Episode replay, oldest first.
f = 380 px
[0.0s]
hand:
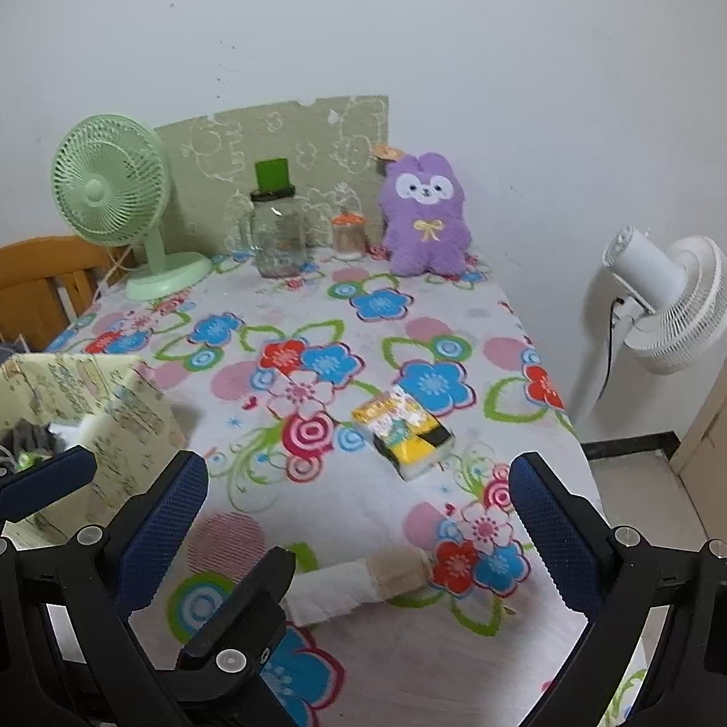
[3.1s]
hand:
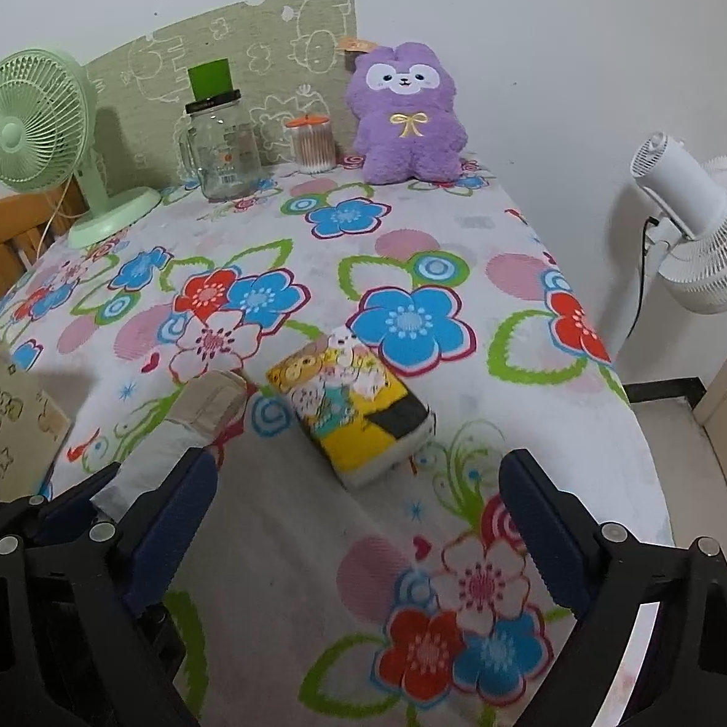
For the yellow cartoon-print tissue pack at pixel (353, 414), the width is 0.048 m.
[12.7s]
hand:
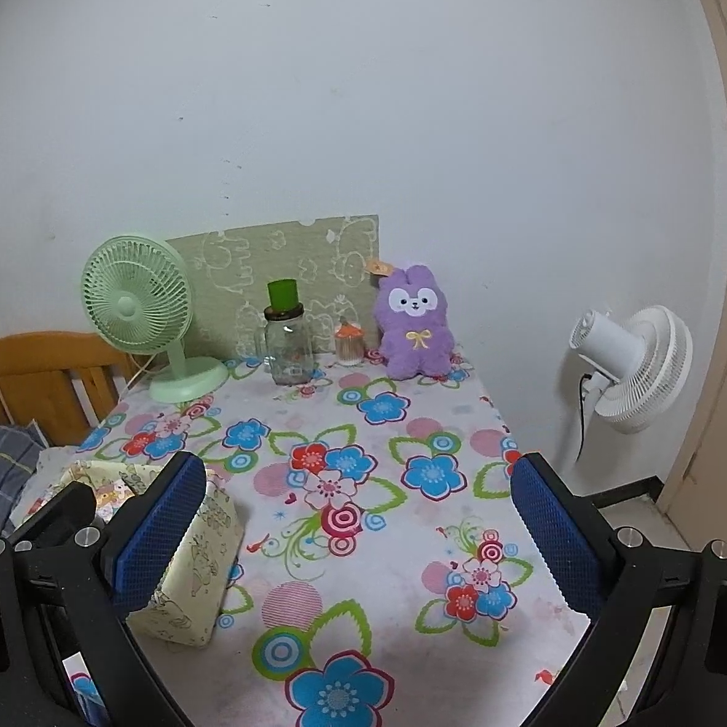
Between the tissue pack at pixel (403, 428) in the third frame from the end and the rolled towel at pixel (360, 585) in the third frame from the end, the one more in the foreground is the rolled towel.
